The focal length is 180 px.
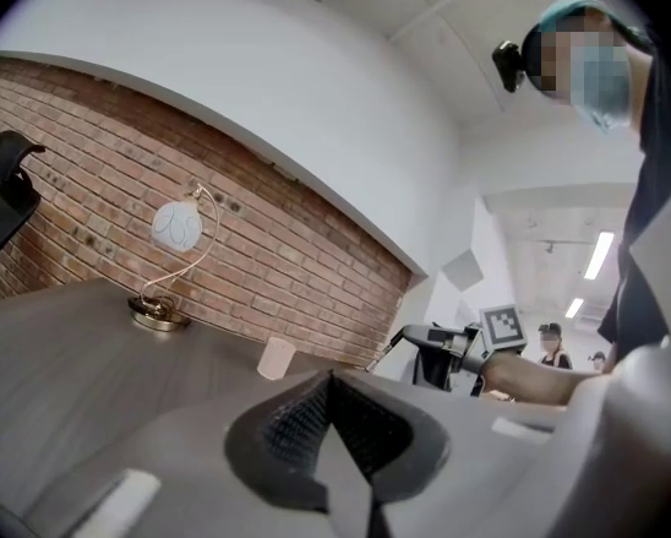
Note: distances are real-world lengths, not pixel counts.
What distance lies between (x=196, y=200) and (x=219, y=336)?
17.35 inches

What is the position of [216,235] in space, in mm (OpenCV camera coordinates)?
(-424, -124, 583)

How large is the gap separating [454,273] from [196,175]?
1.440 meters

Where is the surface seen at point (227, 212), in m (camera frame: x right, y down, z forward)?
(-0.399, -0.216, 0.612)

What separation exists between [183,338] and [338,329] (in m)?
0.681

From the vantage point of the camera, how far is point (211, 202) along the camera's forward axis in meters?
0.579

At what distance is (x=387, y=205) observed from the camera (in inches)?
33.81

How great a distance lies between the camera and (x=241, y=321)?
2.138 feet

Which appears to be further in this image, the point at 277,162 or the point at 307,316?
the point at 307,316

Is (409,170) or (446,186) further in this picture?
(446,186)

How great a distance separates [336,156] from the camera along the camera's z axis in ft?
2.287

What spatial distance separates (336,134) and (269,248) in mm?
555

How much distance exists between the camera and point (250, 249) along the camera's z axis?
2.186 feet

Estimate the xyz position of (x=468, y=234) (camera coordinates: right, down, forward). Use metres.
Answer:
(0.793, -0.213, 0.981)

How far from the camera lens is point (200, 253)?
0.566 metres

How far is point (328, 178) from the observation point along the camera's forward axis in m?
0.681

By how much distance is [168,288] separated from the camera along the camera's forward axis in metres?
0.504

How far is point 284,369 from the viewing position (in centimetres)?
47.7

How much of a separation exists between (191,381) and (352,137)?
1003 millimetres

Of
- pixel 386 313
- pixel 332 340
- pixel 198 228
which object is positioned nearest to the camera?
pixel 198 228

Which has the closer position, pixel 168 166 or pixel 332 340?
pixel 168 166

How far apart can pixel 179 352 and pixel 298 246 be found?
0.571m

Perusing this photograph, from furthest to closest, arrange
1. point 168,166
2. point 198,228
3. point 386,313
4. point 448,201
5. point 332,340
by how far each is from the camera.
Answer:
point 448,201 → point 386,313 → point 332,340 → point 168,166 → point 198,228
